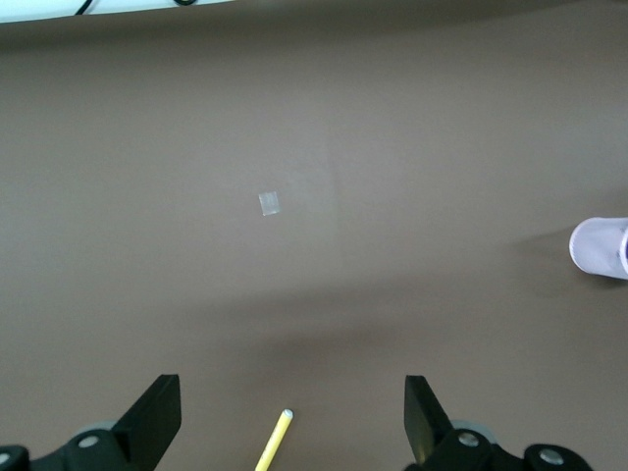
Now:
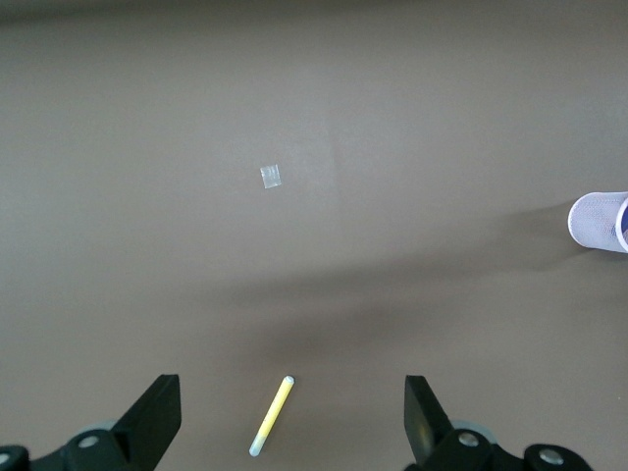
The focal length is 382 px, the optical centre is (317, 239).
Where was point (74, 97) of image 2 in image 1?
[70, 124]
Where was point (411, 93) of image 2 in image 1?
[410, 120]
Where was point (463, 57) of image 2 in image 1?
[461, 84]
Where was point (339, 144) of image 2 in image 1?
[338, 171]
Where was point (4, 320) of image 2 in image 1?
out of view
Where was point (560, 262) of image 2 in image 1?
[563, 288]
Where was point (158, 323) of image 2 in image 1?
[153, 353]
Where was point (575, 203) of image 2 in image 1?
[576, 229]
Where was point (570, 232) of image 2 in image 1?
[572, 257]
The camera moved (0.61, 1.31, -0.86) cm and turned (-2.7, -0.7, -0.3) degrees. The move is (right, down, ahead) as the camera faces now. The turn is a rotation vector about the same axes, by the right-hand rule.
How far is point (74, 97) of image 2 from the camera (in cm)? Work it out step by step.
In image 1: (70, 124)
Lens distortion: small
With the camera's turn undone = (70, 124) rotated by (2.7, 0.7, 0.3) degrees = (73, 104)
Disparity in y = 104 - 97 = 7 px, too small to triangulate
Estimated depth ≈ 52.5 cm
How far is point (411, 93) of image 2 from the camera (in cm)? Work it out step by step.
In image 1: (410, 120)
Lens distortion: small
With the camera's turn undone = (410, 120) rotated by (2.7, 0.7, 0.3) degrees = (417, 100)
Disparity in y = 100 - 93 = 7 px, too small to triangulate
Estimated depth ≈ 52.9 cm
